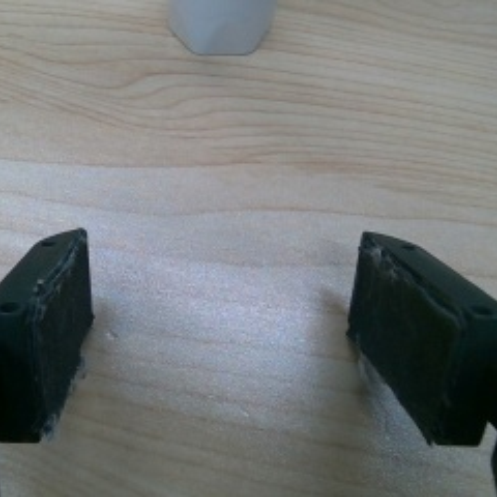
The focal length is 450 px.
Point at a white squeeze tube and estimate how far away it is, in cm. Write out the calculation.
Location: (220, 25)
Opposite edges: (170, 27), (268, 27)
Span in pixels = 268 - 170 = 98 px
Physical span ≈ 3.3 cm
Distance = focal length * physical span / span in pixels = 450 * 3.3 / 98 = 15.2 cm
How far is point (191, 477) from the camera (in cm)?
9.2
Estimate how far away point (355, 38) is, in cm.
15.6
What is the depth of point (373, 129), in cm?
13.6
